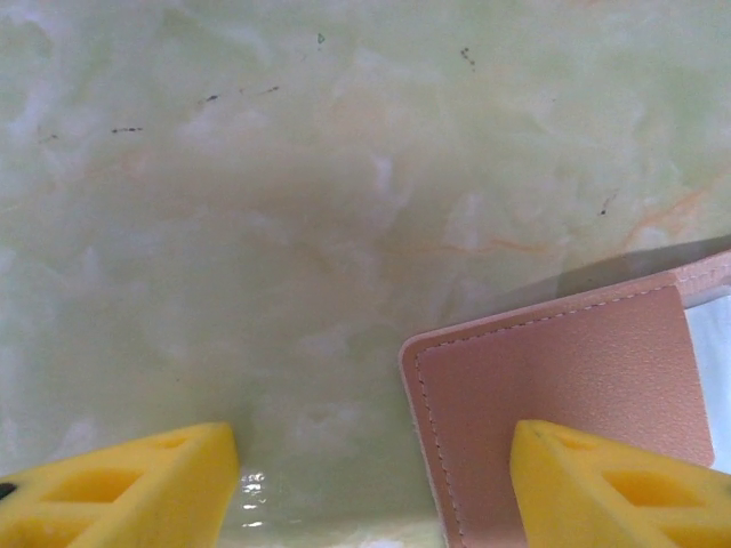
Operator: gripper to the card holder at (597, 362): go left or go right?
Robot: right
